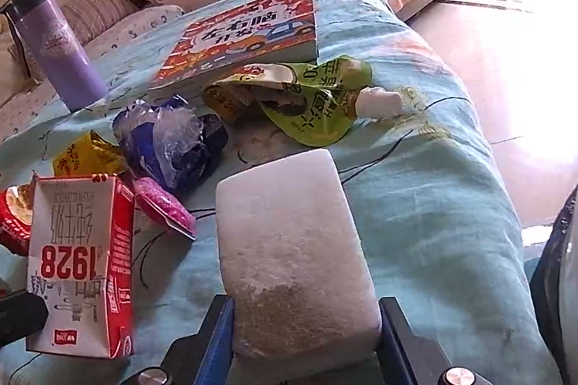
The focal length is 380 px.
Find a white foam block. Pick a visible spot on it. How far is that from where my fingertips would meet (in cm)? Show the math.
Where the fingertips would meet: pixel (305, 311), depth: about 12.9 cm
White foam block: pixel (295, 274), depth: about 11.6 cm
Forward = object depth - fingertip depth = 11.6 - 12.9 = -1.3 cm
Right of the fingertips: about -0.3 cm
Down from the fingertips: about -1.6 cm
Distance = sqrt(forward^2 + right^2 + down^2) = sqrt((-1.3)^2 + (-0.3)^2 + (-1.6)^2) = 2.1 cm
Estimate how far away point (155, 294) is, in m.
0.191
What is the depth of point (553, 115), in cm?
89.8
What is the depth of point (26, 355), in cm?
18.5
